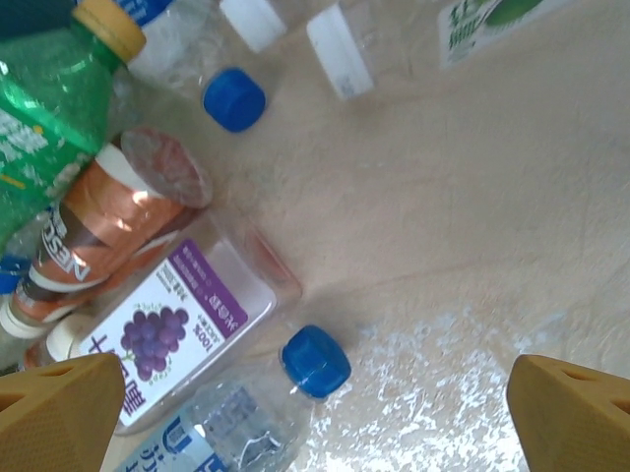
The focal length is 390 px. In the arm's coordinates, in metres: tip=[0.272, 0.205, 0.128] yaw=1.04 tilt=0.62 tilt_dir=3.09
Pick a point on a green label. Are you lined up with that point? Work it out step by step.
Green label: pixel (40, 164)
Where the gripper would land, going straight down: (385, 313)
Error right in the image ≈ -0.137 m
Error up in the image ≈ 0.071 m
Image right, in the arm's axes = (cos(yaw), sin(yaw)) = (cos(1.04), sin(1.04)) = (0.506, 0.862)
Image up, in the arm's axes = (-sin(yaw), cos(yaw)) = (-0.862, 0.506)
Move = error right × image right + error up × image up = -0.137 × (0.506, 0.862) + 0.071 × (-0.862, 0.506) = (-0.131, -0.082) m
Goal = tip + move = (0.272, 0.205) + (-0.131, -0.082) = (0.141, 0.123) m
Length of the move = √((-0.131)² + (-0.082)²) = 0.155 m
Lined up (within 0.02 m)? 0.155 ≥ 0.02, so no
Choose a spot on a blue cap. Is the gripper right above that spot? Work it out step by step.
Blue cap: pixel (316, 363)
Where the gripper would land, going straight down: (385, 313)
Error right in the image ≈ -0.026 m
Error up in the image ≈ -0.019 m
Image right, in the arm's axes = (cos(yaw), sin(yaw)) = (cos(1.04), sin(1.04)) = (0.506, 0.862)
Image up, in the arm's axes = (-sin(yaw), cos(yaw)) = (-0.862, 0.506)
Move = error right × image right + error up × image up = -0.026 × (0.506, 0.862) + (-0.019) × (-0.862, 0.506) = (0.003, -0.032) m
Goal = tip + move = (0.272, 0.205) + (0.003, -0.032) = (0.275, 0.173) m
Length of the move = √(0.003² + (-0.032)²) = 0.032 m
Lined up (within 0.02 m)? 0.032 ≥ 0.02, so no
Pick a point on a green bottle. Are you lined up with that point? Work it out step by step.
Green bottle: pixel (55, 73)
Where the gripper would land, going straight down: (385, 313)
Error right in the image ≈ -0.129 m
Error up in the image ≈ 0.111 m
Image right, in the arm's axes = (cos(yaw), sin(yaw)) = (cos(1.04), sin(1.04)) = (0.506, 0.862)
Image up, in the arm's axes = (-sin(yaw), cos(yaw)) = (-0.862, 0.506)
Move = error right × image right + error up × image up = -0.129 × (0.506, 0.862) + 0.111 × (-0.862, 0.506) = (-0.161, -0.055) m
Goal = tip + move = (0.272, 0.205) + (-0.161, -0.055) = (0.111, 0.150) m
Length of the move = √((-0.161)² + (-0.055)²) = 0.170 m
Lined up (within 0.02 m)? 0.170 ≥ 0.02, so no
